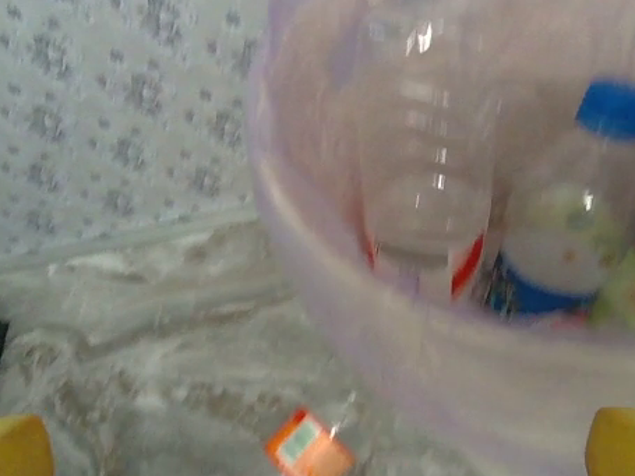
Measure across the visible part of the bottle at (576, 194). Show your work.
True span: about 11.9 cm
Edges: (548, 316), (604, 79)
Apparent span = sqrt((604 - 548)^2 + (316 - 79)^2) = 244 px
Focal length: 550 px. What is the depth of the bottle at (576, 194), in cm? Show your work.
Distance = focal length * true span / apparent span = 550 * 11.9 / 244 = 26.8 cm
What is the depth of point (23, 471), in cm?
8.6
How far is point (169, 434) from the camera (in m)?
0.487
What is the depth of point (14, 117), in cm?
54.9
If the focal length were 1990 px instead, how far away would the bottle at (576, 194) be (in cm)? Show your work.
Distance = focal length * true span / apparent span = 1990 * 11.9 / 244 = 97.1 cm
